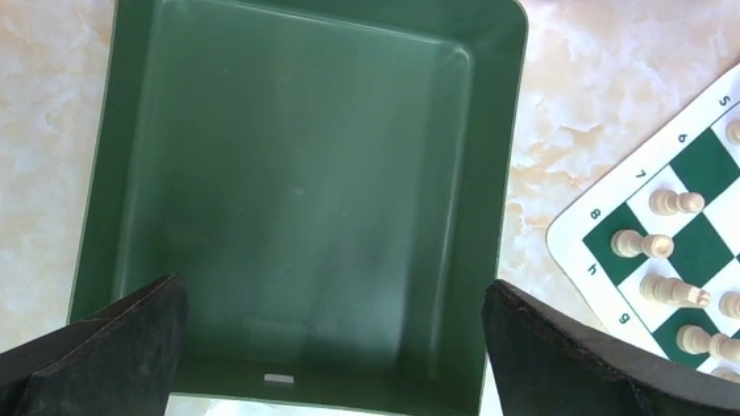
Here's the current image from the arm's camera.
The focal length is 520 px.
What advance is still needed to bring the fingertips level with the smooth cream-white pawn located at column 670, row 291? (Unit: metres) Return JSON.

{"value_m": 0.083}

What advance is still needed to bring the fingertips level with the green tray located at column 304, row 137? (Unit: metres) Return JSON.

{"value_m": 0.138}

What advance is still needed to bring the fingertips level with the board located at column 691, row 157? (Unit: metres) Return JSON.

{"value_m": 0.154}

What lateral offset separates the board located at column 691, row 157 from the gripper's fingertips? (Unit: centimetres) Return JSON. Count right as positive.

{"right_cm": 22.0}

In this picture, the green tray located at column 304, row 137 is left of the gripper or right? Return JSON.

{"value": "left"}

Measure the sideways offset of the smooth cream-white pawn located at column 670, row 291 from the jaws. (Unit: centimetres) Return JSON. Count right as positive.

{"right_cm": 19.8}

